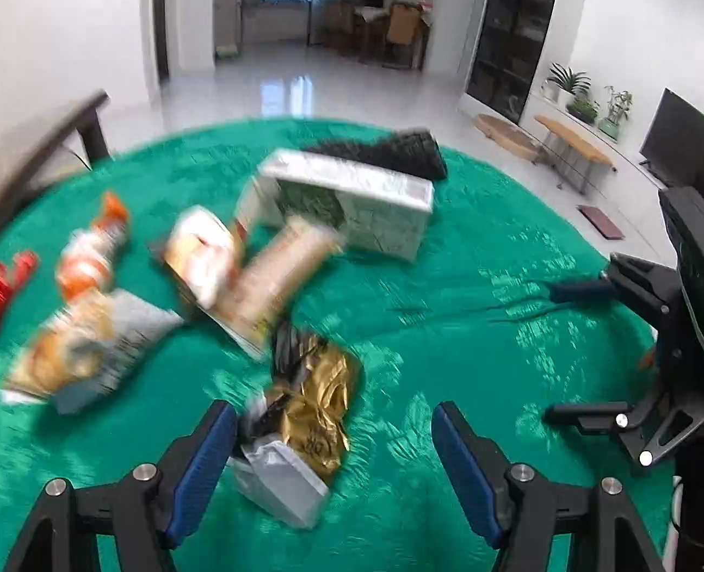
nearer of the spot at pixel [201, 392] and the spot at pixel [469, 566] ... The spot at pixel [469, 566].
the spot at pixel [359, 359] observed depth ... 17.3 cm.
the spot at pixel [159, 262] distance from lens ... 20.6 cm.
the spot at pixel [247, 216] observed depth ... 18.8 cm.
